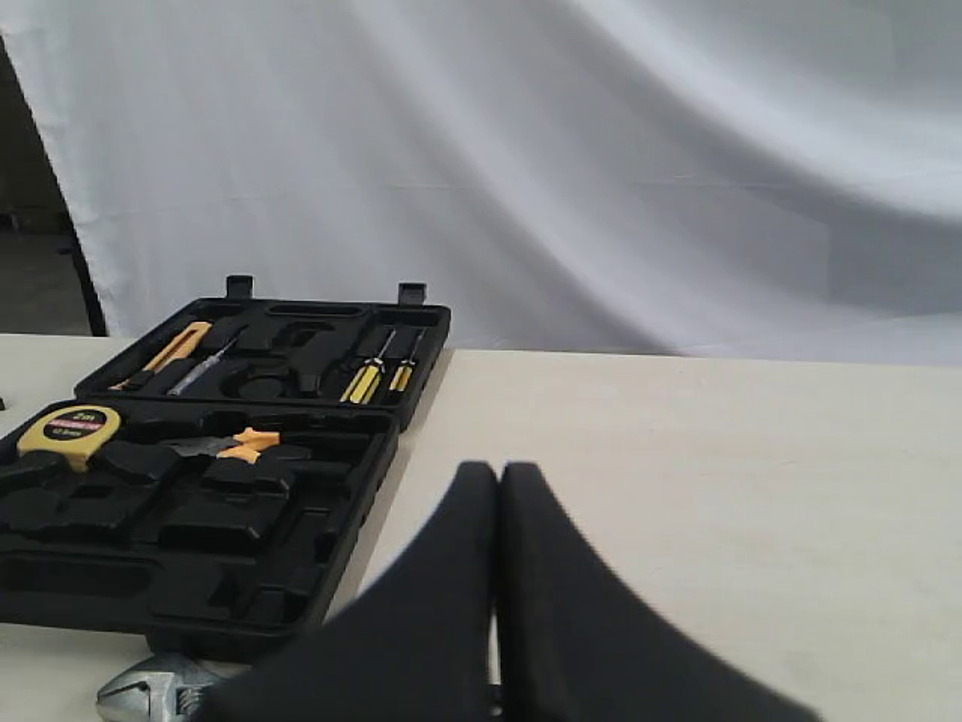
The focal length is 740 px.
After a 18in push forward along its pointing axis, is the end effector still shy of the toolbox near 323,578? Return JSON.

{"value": false}

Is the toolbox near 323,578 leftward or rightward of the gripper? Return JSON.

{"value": "left"}

